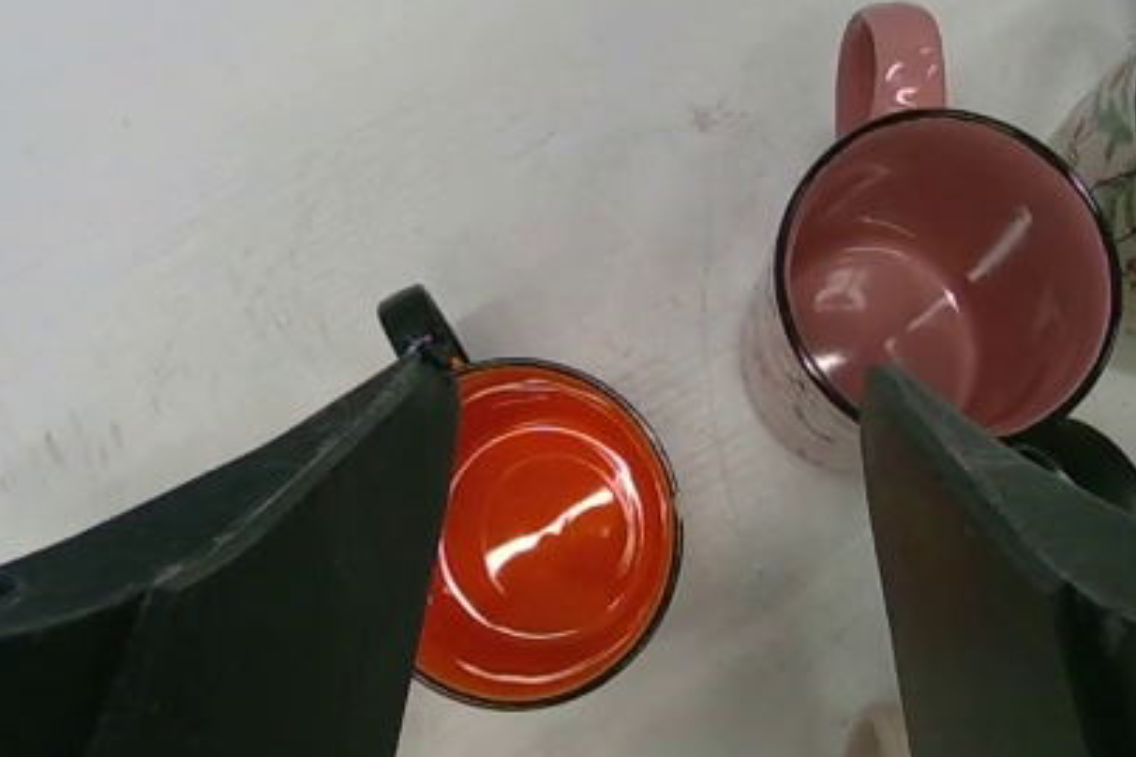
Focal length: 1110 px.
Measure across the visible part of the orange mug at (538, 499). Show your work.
Physical span: about 8.7 cm
Opposite edges: (524, 358), (559, 699)
Span in the image = sqrt((559 - 524)^2 + (699 - 358)^2) = 343 px
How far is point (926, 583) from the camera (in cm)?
10.8
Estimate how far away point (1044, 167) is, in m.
0.281
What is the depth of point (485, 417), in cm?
33.4
